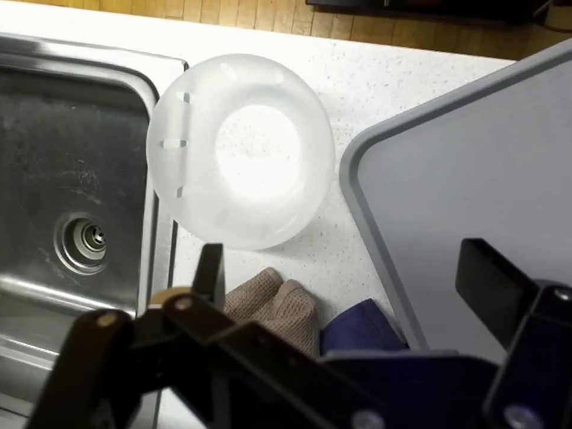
**Which of the two, pixel column 371, row 27 or the translucent white bowl at column 255, row 151, is further from the camera?**
Pixel column 371, row 27

**Report the point-to-point distance between the navy cloth at column 363, row 330 and the brown cloth at column 285, row 307. [mm]**
93 mm

**Which is farther from the spot the photo was taken from, the steel sink at column 36, row 149 or the brown cloth at column 285, row 307?**
The steel sink

**How much distance separates the camera from the navy cloth at column 363, row 330? [mm]**
513 mm

**How far away from the viewer does pixel column 24, row 358 sit? [mm]**
669 mm

**I'm checking: pixel column 489, row 215 further than 1100 mm from the camera?**
No

